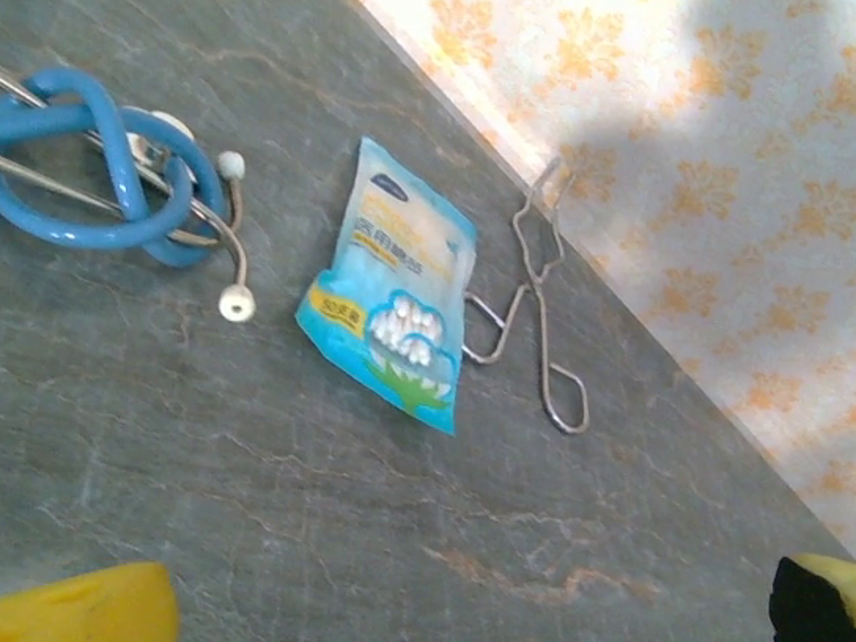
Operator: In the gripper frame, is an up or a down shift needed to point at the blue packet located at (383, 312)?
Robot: For pointing at the blue packet located at (383, 312), the required vertical shift in the tool frame is down.
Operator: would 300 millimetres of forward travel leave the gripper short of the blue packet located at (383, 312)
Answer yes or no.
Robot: no
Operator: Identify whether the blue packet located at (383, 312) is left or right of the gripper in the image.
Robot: From what I can see, left.
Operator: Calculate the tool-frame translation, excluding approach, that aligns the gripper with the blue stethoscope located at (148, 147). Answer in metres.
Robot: Move the gripper 0.124 metres left and 0.043 metres up.
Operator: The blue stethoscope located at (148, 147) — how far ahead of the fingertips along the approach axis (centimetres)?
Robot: Roughly 17.4 centimetres ahead of the tips.
